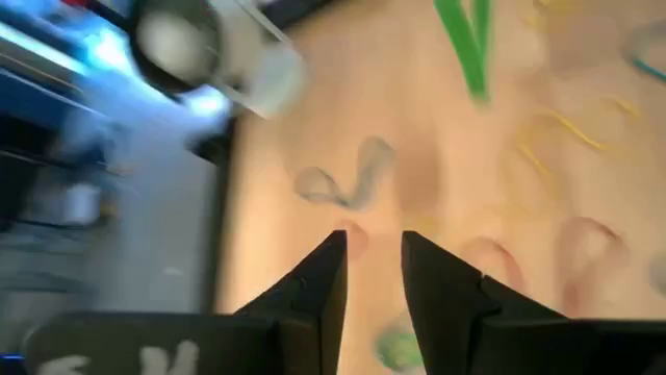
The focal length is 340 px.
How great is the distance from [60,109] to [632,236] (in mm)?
5021

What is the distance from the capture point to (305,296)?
6.5cm

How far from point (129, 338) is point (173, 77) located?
0.370 metres

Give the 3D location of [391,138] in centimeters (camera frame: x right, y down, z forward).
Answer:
(5.5, -5.3, 33.6)

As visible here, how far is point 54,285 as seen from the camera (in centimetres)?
247.3

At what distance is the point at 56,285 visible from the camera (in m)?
2.471

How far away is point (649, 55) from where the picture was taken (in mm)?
234

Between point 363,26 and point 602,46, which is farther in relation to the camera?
point 363,26

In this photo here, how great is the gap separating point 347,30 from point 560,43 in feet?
0.778

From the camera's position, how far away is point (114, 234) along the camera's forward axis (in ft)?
8.289

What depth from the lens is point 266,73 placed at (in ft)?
1.508

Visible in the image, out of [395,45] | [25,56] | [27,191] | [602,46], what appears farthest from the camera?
[25,56]

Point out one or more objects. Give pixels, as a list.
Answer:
- pale band (365, 183)

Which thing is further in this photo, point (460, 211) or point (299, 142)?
point (299, 142)

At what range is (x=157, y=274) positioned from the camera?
203.1 centimetres

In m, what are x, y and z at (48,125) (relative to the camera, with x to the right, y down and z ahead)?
(-3.281, -0.748, 3.803)

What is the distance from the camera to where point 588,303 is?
0.704ft

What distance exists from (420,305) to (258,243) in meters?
0.332
